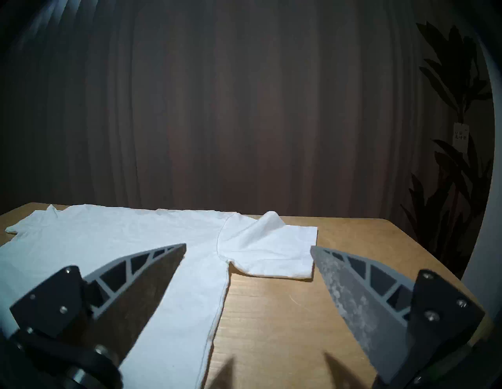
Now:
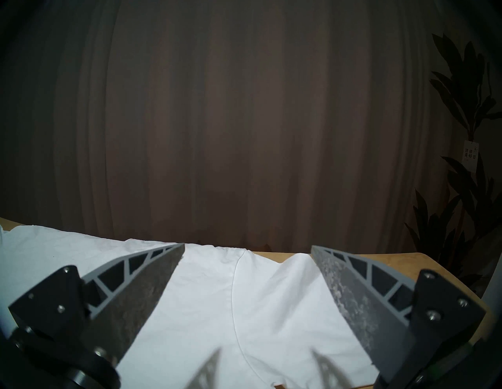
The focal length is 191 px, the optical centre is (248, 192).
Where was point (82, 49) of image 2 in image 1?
[107, 62]
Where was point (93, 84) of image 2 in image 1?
[120, 93]
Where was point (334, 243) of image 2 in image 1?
hidden
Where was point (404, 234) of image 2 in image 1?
[404, 217]
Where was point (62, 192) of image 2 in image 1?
[98, 185]
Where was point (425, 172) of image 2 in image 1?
[422, 156]
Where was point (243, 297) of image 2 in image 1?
[226, 233]
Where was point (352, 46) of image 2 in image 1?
[342, 43]
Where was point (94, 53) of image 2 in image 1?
[118, 66]
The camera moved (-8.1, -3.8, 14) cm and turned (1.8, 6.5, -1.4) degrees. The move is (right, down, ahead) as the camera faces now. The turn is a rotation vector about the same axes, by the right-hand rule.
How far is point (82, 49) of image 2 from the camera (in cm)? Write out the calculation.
Same point in image 1: (107, 62)
Lens distortion: too large to triangulate
Depth ≈ 69.6 cm
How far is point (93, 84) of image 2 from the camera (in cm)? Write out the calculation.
Same point in image 1: (120, 93)
Lens distortion: too large to triangulate
Depth ≈ 74.0 cm
